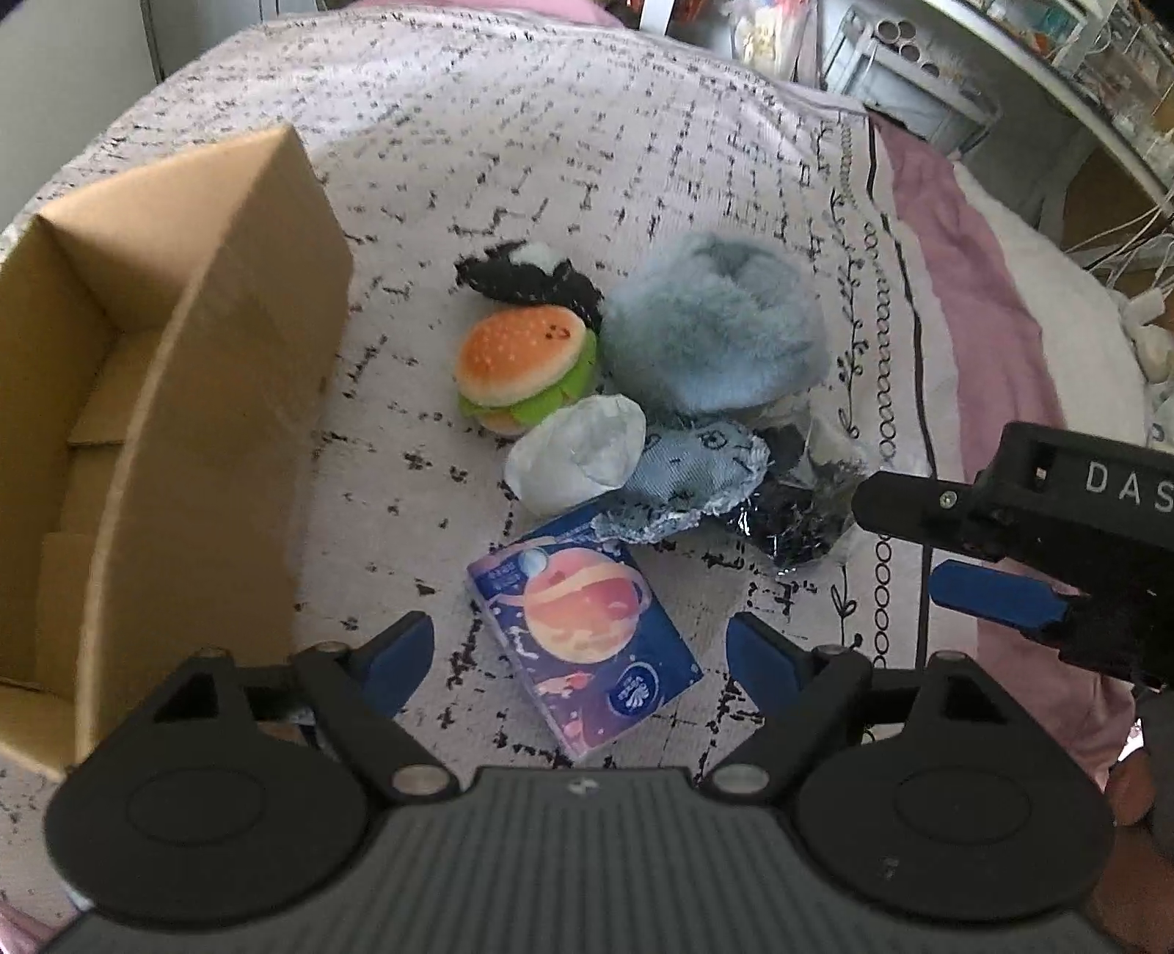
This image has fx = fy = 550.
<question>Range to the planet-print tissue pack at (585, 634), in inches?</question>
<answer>6.3in or so.</answer>
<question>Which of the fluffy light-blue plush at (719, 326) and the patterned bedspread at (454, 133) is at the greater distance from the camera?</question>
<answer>The patterned bedspread is the more distant one.</answer>
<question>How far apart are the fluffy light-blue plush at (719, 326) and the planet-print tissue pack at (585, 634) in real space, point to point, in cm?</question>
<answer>Approximately 11.1cm.</answer>
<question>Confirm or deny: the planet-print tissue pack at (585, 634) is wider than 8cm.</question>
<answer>No</answer>
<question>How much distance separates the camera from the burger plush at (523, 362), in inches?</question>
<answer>It's 7.2in away.</answer>
